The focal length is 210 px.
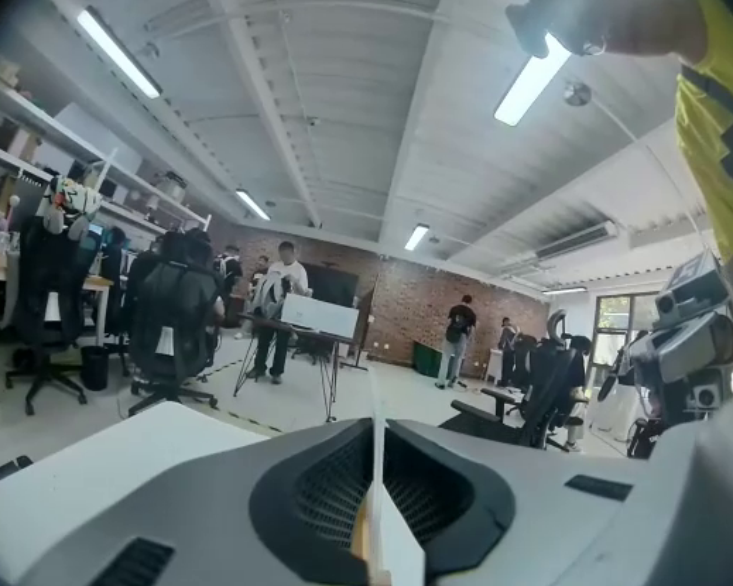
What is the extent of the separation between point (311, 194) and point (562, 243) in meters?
4.310

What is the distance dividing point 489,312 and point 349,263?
3639 millimetres

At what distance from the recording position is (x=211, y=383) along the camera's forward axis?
167.9 cm

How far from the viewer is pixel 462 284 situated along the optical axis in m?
4.943

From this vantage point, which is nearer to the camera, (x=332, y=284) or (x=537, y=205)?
(x=537, y=205)

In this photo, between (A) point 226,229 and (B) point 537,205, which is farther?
(A) point 226,229

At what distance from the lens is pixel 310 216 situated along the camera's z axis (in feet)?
14.362

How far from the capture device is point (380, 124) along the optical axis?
1.982 m

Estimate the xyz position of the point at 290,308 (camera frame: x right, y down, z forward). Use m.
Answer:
(-0.638, 0.125, 1.745)

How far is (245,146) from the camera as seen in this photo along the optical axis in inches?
103.19

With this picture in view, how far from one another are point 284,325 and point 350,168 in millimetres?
2370

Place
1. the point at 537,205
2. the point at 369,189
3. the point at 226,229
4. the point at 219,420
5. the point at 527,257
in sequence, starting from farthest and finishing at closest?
the point at 226,229 > the point at 527,257 > the point at 369,189 > the point at 537,205 > the point at 219,420

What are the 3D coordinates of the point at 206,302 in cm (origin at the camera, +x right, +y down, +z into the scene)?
(-93.9, 4.3, 111.2)

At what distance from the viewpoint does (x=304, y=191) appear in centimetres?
350.7

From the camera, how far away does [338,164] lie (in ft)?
9.204

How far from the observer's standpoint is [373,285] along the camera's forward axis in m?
4.870

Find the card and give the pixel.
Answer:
(398,565)

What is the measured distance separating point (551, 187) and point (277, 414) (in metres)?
3.599
